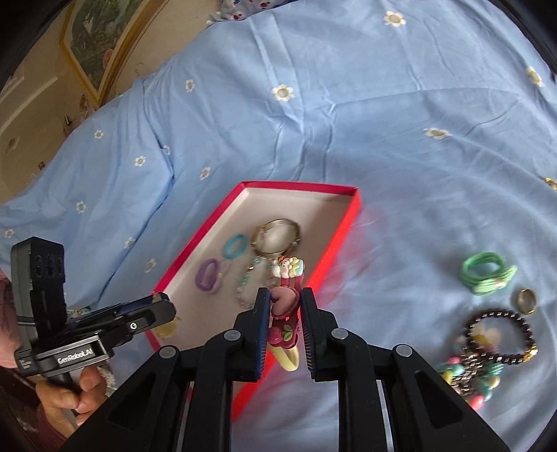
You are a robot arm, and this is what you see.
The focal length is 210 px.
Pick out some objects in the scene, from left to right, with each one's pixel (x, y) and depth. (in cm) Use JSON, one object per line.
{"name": "purple hair tie", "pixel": [206, 277], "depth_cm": 26.4}
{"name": "blue hair tie", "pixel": [227, 253], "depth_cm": 29.4}
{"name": "metal bangle", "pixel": [257, 237], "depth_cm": 26.1}
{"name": "red box", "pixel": [325, 214], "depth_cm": 25.9}

